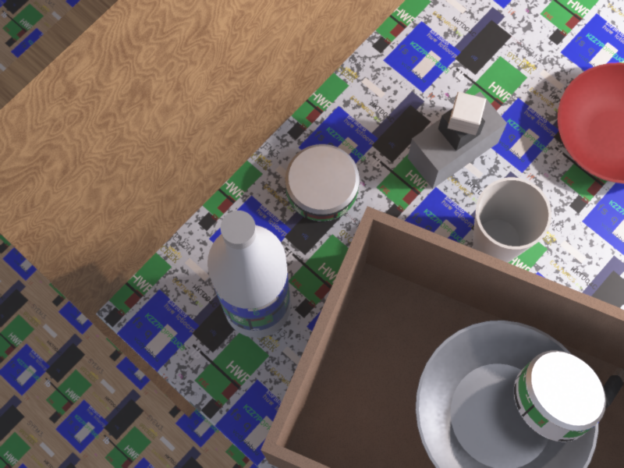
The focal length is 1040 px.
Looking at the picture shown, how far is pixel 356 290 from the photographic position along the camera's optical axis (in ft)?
3.869

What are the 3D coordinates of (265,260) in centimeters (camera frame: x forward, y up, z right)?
(96.2, -2.4, -4.3)

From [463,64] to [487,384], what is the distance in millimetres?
417

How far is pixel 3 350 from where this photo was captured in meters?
2.113

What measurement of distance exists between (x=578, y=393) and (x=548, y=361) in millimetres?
41

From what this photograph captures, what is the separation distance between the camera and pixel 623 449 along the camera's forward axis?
1127 millimetres

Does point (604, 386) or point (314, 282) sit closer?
point (604, 386)

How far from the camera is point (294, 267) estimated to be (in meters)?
1.191

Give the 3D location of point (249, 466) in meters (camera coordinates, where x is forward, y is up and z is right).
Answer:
(2.044, -0.458, -0.124)

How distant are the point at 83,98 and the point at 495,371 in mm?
509

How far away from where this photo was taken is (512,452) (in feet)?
3.391

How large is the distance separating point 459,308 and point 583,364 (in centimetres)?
18.6

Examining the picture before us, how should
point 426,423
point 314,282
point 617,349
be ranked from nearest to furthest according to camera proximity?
1. point 426,423
2. point 617,349
3. point 314,282

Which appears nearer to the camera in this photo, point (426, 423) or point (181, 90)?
point (181, 90)

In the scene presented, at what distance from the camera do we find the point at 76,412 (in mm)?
2076

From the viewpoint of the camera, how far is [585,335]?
109.5 centimetres

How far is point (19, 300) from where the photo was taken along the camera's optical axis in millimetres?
2143
